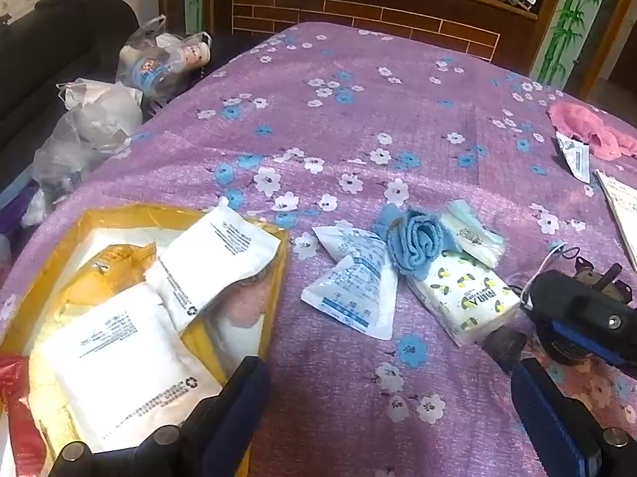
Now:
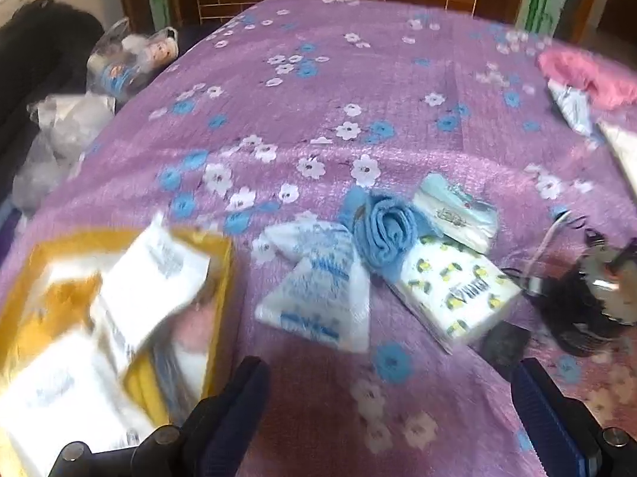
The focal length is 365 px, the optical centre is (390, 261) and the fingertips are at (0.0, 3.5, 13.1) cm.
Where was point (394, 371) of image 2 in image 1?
[412, 357]
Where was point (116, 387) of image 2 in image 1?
[176, 340]
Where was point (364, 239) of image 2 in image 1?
[398, 246]
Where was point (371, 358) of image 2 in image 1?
[393, 345]
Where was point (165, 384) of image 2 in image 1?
[217, 346]
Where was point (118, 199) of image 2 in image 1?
[171, 184]
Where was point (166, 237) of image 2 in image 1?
[235, 218]
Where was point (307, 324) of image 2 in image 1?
[343, 310]
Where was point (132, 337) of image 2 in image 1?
[195, 299]
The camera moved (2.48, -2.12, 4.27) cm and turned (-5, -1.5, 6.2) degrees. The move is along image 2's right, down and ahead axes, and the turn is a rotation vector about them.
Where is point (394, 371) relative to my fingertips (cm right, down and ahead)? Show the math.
Match in image 1: (412, 357)
Lens distortion: small
With the camera's turn undone = (412, 357) rotated by (5, 1.5, -6.2) degrees = (429, 320)
Disparity in y = 320 - 371 = -51 px
Pixels from centre = 320 - 261 = 59 px
Depth = (focal length * move down - pixels from centre * move ahead) / disparity = (365 * (-2.12) - 59 * 4.27) / (-51) = (-773.8 - 251.93) / (-51) = -1025.73 / (-51) = 20.1 cm
Right of the camera ~ 0.2 cm
Down from the camera ~ 6.3 cm
From the fingertips = (right, down, depth) - fingertips = (0.2, 6.3, 20.1) - (0.0, 3.5, 13.1) = (0.2, 2.8, 7.0) cm
Is that point where the fingertips would close? no
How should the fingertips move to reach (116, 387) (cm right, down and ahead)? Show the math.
Match in image 1: (176, 340)
Lens distortion: too large to triangulate
Depth ~ 12.6 cm
Right of the camera ~ -12.7 cm
Down from the camera ~ 5.9 cm
From the fingertips = (right, down, depth) - fingertips = (-12.7, 5.9, 12.6) - (0.0, 3.5, 13.1) = (-12.7, 2.4, -0.5) cm
Is that point where the fingertips would close? no
